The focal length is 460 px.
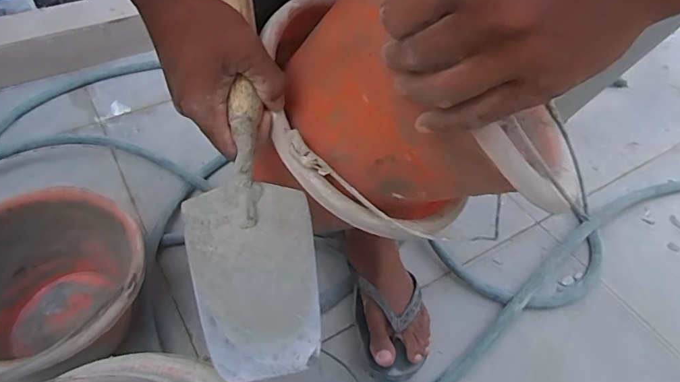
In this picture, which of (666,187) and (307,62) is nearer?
(307,62)

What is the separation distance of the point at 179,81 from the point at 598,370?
0.661m

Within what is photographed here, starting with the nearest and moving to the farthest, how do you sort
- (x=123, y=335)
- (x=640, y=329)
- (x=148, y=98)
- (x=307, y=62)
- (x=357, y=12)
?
(x=357, y=12)
(x=307, y=62)
(x=123, y=335)
(x=640, y=329)
(x=148, y=98)

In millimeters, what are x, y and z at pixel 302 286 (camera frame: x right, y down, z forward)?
(-28, 66, 326)

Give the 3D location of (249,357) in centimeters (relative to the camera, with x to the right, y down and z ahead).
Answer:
(-5.9, 10.5, 29.6)

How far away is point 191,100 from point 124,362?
0.615 feet

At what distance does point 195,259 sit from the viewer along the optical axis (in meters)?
0.308

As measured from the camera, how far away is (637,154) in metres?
0.955

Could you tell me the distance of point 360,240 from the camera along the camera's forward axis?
2.208 ft

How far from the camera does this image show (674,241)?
2.727 ft

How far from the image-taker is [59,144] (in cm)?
80.6

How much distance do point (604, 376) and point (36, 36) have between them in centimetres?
117.1

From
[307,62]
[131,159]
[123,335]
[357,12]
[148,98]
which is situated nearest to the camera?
[357,12]

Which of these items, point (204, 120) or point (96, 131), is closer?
point (204, 120)

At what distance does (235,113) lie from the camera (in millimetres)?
314

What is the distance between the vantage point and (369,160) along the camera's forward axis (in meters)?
0.329

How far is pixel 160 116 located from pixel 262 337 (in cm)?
67.9

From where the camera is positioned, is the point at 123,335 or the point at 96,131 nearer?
the point at 123,335

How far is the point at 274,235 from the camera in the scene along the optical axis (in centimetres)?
33.6

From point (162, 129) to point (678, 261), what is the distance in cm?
90.5

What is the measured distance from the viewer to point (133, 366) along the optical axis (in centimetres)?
31.3

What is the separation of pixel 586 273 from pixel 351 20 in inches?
24.46

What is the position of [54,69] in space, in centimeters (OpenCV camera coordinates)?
(-58.7, -25.0, 88.3)
